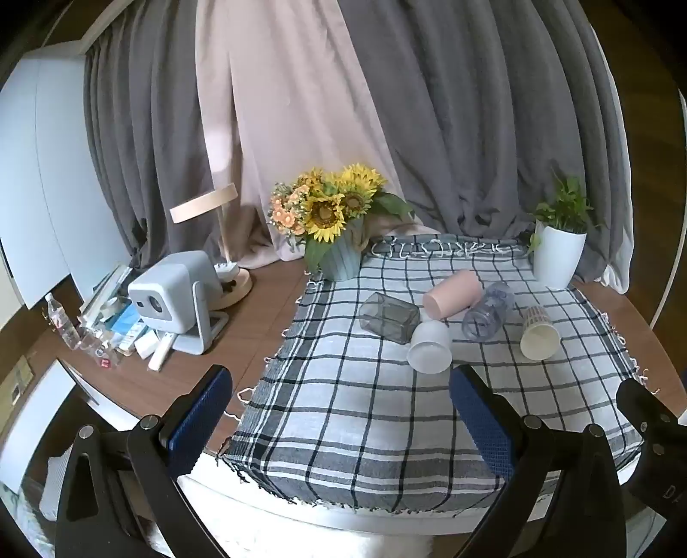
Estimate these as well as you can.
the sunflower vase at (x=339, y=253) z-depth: 61.2 centimeters
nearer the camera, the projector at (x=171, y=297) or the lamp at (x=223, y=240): the projector
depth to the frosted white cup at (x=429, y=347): 36.9 centimeters
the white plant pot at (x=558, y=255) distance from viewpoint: 44.4 centimeters
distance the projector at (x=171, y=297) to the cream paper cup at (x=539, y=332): 63.8 centimeters
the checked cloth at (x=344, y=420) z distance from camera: 34.0 centimeters
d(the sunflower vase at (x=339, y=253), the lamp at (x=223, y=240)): 37.9 centimeters
